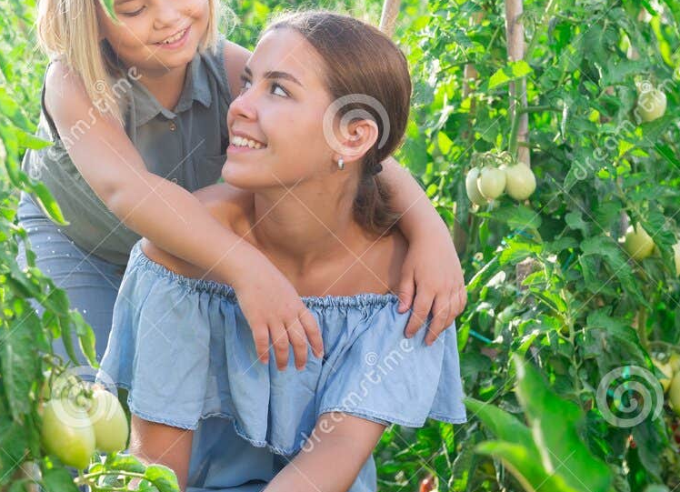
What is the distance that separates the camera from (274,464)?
169cm

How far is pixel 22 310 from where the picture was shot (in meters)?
1.02

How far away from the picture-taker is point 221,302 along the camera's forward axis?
5.39ft

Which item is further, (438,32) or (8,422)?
(438,32)

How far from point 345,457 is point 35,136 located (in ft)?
2.12

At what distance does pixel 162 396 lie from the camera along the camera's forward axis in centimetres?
156

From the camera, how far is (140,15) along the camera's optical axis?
1.80 metres

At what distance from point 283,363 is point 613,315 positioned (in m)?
0.74

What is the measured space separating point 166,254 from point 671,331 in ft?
3.92

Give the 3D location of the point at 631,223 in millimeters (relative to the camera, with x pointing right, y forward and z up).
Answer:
(484, 2190, 37)

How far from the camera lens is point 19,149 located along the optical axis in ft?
3.44

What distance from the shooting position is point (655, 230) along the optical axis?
2.05m

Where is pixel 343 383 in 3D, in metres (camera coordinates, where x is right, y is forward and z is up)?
(0.00, 1.59, -0.17)

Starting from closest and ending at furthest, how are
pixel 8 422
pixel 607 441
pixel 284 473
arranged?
pixel 8 422, pixel 284 473, pixel 607 441

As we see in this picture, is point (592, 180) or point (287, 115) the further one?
point (592, 180)

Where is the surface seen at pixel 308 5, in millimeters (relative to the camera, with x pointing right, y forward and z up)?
(-73, 2919, 545)

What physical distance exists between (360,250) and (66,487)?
78 centimetres

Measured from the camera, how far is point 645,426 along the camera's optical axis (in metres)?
2.07

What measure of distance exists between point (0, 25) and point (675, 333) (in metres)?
1.38

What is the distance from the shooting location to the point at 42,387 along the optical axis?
1.02 metres

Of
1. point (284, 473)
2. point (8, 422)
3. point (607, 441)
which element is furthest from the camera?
point (607, 441)

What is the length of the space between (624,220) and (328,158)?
28.8 inches

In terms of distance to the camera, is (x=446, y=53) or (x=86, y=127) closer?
(x=86, y=127)
